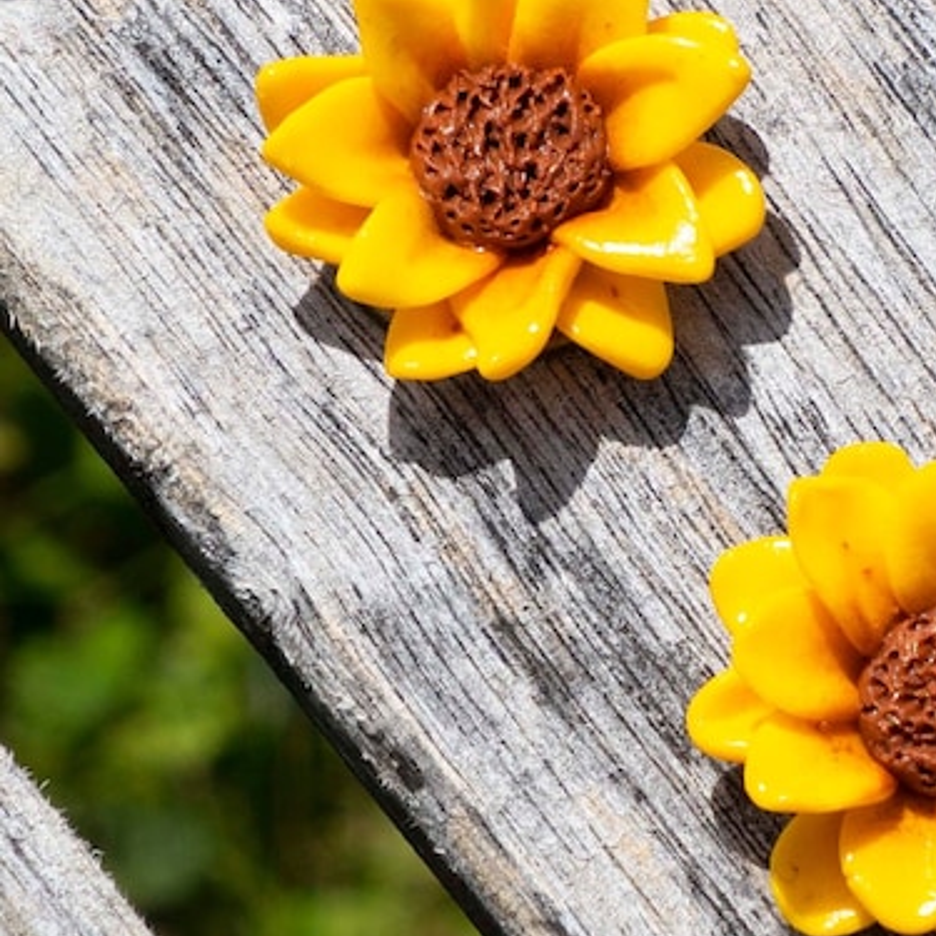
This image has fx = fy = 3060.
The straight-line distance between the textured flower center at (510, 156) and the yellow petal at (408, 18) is 0.01 m.
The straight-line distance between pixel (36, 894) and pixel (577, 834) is 0.03 m.
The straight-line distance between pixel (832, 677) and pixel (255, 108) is 0.05 m.
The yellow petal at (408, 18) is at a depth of 0.17 m.
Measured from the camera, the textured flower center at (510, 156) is 0.17 m away.
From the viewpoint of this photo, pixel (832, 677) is 0.17 m away.
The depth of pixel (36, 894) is 0.17 m.
